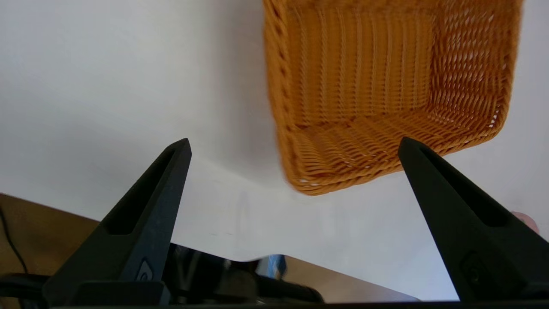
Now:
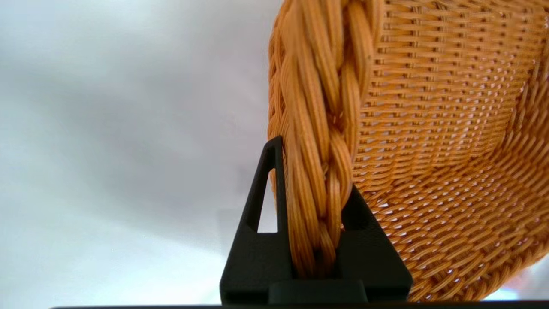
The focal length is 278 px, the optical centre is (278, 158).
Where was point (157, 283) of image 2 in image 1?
[221, 216]
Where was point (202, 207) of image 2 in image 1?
[254, 153]
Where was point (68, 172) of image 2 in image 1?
[170, 117]
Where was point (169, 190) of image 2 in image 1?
[232, 137]
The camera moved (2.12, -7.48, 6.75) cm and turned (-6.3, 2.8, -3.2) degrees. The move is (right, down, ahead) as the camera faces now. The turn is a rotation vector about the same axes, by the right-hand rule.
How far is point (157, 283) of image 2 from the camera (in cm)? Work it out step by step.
In image 1: (221, 216)
Lens distortion: small
Corrected for the turn = (221, 216) rotated by (6.3, -2.8, 3.2) degrees = (205, 182)
Parallax in y = 182 - 283 = -101 px
Pixels from centre = 182 - 158 = 24 px
Depth = (focal length × move down - pixels from centre × move ahead) / parallax = (278 × (-7.48) - 24 × 6.75) / (-101) = (-2079.44 - 162) / (-101) = -2241.44 / (-101) = 22.2 cm
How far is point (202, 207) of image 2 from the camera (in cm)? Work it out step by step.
In image 1: (254, 153)
Lens distortion: small
Corrected for the turn = (254, 153) rotated by (6.3, -2.8, 3.2) degrees = (241, 120)
Parallax in y = 120 - 207 = -87 px
Pixels from centre = 120 - 158 = -38 px
Depth = (focal length × move down - pixels from centre × move ahead) / parallax = (278 × (-7.48) - (-38) × 6.75) / (-87) = (-2079.44 - (-256.5)) / (-87) = -1822.94 / (-87) = 21.0 cm
